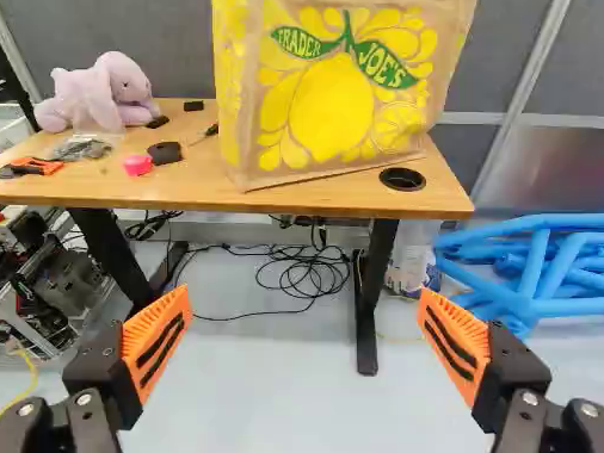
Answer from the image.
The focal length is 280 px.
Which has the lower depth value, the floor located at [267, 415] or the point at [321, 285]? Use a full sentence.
Of the floor located at [267, 415] and the point at [321, 285], the shallower in depth is the floor located at [267, 415].
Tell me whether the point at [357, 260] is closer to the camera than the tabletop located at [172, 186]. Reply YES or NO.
NO
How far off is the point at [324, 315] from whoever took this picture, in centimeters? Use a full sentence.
In this image, the depth of the point at [324, 315] is roughly 116.1 cm.
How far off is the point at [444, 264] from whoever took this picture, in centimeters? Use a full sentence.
In this image, the depth of the point at [444, 264] is roughly 121.3 cm.
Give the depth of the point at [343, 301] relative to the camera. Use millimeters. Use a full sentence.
Along the camera's viewing axis, the point at [343, 301] is 1218 mm out.
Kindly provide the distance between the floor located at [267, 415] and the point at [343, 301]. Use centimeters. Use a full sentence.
Between the floor located at [267, 415] and the point at [343, 301], the distance is 52.2 cm.
